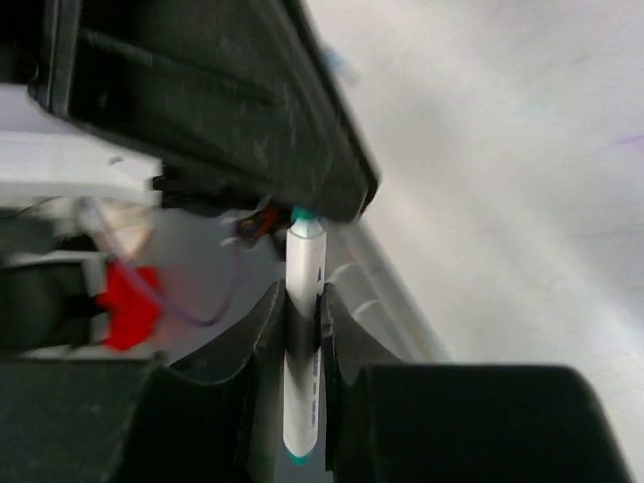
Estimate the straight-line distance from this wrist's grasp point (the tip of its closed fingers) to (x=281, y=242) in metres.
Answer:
0.34

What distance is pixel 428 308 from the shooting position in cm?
32.9

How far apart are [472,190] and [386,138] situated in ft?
0.34

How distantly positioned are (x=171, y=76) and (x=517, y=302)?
259 mm

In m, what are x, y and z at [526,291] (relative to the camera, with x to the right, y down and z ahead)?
(0.141, 0.030, 0.270)

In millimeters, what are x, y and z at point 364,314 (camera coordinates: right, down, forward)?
(42, 66, 389)

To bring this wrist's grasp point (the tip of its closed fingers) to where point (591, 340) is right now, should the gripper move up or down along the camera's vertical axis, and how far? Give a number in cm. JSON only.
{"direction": "down", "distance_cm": 4.1}

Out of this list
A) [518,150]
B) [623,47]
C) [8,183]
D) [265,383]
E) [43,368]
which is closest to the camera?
[43,368]

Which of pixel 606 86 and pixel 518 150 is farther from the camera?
pixel 518 150

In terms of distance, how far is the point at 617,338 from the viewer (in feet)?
0.76

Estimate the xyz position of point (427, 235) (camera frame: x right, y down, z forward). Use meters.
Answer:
(0.088, -0.010, 0.331)

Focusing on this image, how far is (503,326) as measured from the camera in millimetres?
282

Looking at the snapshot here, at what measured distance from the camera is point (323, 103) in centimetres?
9.8

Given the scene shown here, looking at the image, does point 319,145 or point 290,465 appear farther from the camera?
point 290,465

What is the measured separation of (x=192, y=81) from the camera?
103 millimetres

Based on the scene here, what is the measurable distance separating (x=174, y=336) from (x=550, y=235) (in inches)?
27.06

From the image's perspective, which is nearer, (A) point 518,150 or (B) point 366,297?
(A) point 518,150

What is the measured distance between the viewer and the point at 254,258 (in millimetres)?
542

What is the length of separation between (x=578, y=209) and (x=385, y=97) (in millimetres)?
198

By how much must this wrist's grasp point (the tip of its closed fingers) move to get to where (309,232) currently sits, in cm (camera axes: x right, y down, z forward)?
(0.2, -2.1, -2.1)

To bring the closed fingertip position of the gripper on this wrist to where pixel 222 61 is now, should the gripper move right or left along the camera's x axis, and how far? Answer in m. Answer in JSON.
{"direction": "left", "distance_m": 0.019}

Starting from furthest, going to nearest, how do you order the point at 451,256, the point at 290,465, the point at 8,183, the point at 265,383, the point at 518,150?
the point at 290,465, the point at 8,183, the point at 451,256, the point at 518,150, the point at 265,383

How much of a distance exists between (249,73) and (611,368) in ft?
0.85

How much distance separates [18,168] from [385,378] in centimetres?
41.6

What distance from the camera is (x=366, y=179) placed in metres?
0.10

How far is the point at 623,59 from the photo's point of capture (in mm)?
230

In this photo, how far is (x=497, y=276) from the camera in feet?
0.94
